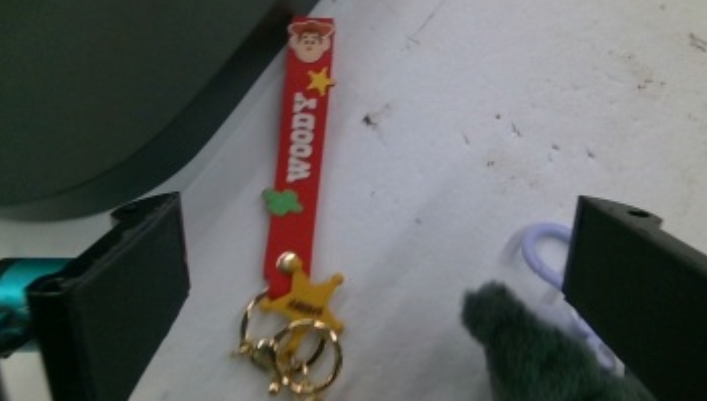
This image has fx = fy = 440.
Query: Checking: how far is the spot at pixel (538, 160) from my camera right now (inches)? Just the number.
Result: 6.9
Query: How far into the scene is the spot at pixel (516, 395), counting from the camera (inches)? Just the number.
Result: 4.6
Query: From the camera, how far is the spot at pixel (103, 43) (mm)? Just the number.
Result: 172
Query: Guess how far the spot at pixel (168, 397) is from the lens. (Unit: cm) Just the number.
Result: 14.6
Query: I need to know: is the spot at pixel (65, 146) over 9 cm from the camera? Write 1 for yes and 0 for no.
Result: 1
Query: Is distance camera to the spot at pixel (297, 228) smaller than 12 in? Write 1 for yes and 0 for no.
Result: 1
